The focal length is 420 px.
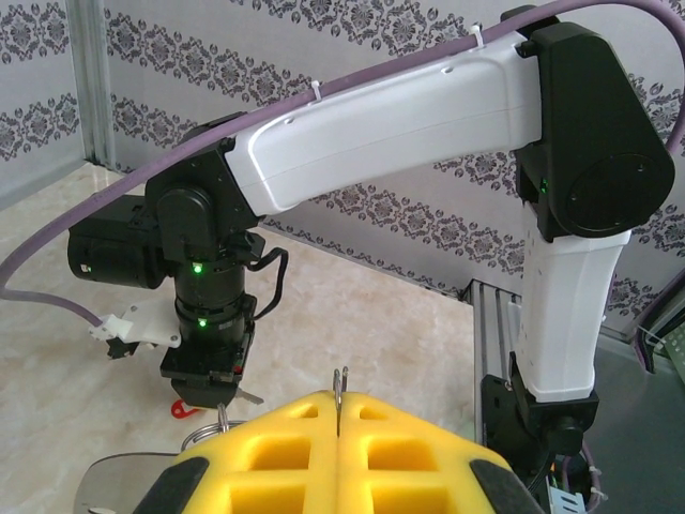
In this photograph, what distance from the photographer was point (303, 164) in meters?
0.255

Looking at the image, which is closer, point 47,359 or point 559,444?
point 559,444

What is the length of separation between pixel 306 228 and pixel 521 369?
473 millimetres

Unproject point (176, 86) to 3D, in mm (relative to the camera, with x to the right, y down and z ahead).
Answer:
(-263, -288, 691)

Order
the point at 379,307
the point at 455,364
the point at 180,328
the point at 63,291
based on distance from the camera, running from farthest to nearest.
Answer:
the point at 379,307 → the point at 455,364 → the point at 63,291 → the point at 180,328

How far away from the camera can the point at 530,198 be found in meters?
0.307

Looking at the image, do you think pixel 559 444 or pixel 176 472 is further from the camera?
pixel 559 444

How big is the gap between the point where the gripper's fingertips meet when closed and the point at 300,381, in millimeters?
423

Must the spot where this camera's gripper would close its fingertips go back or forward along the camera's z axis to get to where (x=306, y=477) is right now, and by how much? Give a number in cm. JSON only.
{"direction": "back", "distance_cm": 3.3}

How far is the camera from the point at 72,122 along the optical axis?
72.1 centimetres

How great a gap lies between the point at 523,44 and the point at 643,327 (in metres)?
0.669

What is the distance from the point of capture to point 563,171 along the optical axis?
0.789 feet

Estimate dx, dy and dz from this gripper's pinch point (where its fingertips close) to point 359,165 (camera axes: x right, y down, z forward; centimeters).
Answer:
(1.4, -9.2, 16.1)

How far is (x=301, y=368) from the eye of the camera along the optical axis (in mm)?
516

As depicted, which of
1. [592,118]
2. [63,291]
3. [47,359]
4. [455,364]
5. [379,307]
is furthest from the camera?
[379,307]

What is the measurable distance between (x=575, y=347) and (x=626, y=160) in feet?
0.582

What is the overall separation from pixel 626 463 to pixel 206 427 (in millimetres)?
513

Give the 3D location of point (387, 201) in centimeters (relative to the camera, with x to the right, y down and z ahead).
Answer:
(8.8, -9.8, 70.9)

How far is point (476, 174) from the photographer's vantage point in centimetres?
64.3

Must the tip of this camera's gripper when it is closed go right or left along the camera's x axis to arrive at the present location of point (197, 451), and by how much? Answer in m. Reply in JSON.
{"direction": "left", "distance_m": 0.023}

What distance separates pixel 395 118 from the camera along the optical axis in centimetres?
23.9

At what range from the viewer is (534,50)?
0.221 meters

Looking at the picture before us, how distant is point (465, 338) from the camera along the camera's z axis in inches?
24.72

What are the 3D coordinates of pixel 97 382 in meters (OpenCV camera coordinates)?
(-0.249, 0.128, 0.438)

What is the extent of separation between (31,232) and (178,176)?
1.467 ft

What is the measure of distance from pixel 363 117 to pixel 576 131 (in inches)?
4.61

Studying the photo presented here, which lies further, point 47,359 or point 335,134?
point 47,359
